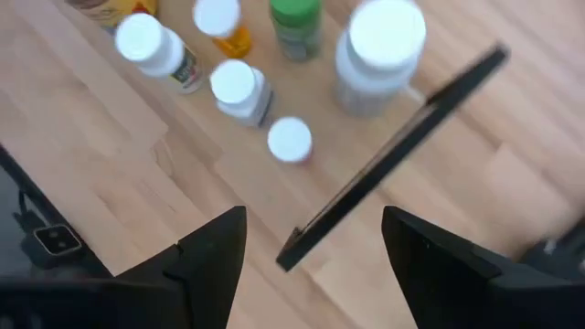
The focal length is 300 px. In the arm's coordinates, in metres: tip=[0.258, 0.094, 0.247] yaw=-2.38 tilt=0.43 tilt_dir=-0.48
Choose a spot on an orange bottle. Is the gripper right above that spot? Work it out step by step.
Orange bottle: at (232, 45)
Going straight down, the gripper lands at: (330, 193)
Gap right in the picture ~ -0.101 m
Gap up in the picture ~ 0.157 m
Picture right, in the arm's axes = (cos(yaw), sin(yaw)) = (cos(-2.38), sin(-2.38)) = (-0.724, -0.690)
Picture up, in the arm's axes = (-sin(yaw), cos(yaw)) = (0.690, -0.724)
Move = gap right * picture right + gap up * picture up = -0.101 * (-0.724, -0.690) + 0.157 * (0.690, -0.724) = (0.181, -0.044) m
Target = tip + move = (0.258, 0.094) + (0.181, -0.044) = (0.439, 0.050) m
Distance to move = sqrt(0.181**2 + (-0.044)**2) = 0.186 m
Lined up (within 0.02 m)? 0.186 >= 0.02, so no
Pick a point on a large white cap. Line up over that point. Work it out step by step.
Large white cap: at (387, 24)
Going straight down, the gripper lands at: (330, 193)
Gap right in the picture ~ 0.041 m
Gap up in the picture ~ 0.120 m
Picture right, in the arm's axes = (cos(yaw), sin(yaw)) = (cos(-2.38), sin(-2.38)) = (-0.724, -0.690)
Picture up, in the arm's axes = (-sin(yaw), cos(yaw)) = (0.690, -0.724)
Move = gap right * picture right + gap up * picture up = 0.041 * (-0.724, -0.690) + 0.120 * (0.690, -0.724) = (0.053, -0.115) m
Target = tip + move = (0.258, 0.094) + (0.053, -0.115) = (0.311, -0.021) m
Distance to move = sqrt(0.053**2 + (-0.115)**2) = 0.127 m
Lined up already (within 0.02 m)? 0.127 >= 0.02, so no
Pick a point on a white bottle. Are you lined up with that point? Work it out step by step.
White bottle: at (380, 44)
Going straight down, the gripper lands at: (330, 193)
Gap right in the picture ~ 0.036 m
Gap up in the picture ~ 0.106 m
Picture right, in the arm's axes = (cos(yaw), sin(yaw)) = (cos(-2.38), sin(-2.38)) = (-0.724, -0.690)
Picture up, in the arm's axes = (-sin(yaw), cos(yaw)) = (0.690, -0.724)
Move = gap right * picture right + gap up * picture up = 0.036 * (-0.724, -0.690) + 0.106 * (0.690, -0.724) = (0.047, -0.102) m
Target = tip + move = (0.258, 0.094) + (0.047, -0.102) = (0.305, -0.008) m
Distance to move = sqrt(0.047**2 + (-0.102)**2) = 0.112 m
Lined up (within 0.02 m)? 0.112 >= 0.02, so no
